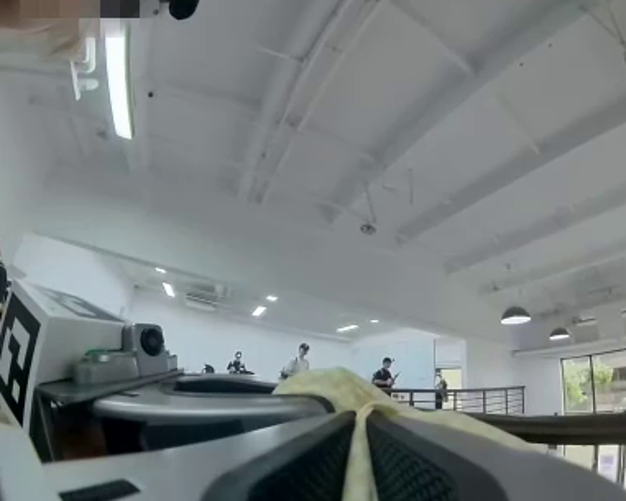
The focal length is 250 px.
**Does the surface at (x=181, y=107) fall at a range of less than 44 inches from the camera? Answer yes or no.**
no

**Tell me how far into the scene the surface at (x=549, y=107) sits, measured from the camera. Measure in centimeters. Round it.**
approx. 178 centimeters

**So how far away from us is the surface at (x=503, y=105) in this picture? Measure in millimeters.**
approx. 2010 millimeters

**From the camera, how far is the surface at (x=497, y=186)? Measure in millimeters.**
approx. 2783 millimeters

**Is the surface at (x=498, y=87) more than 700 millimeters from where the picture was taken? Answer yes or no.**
yes

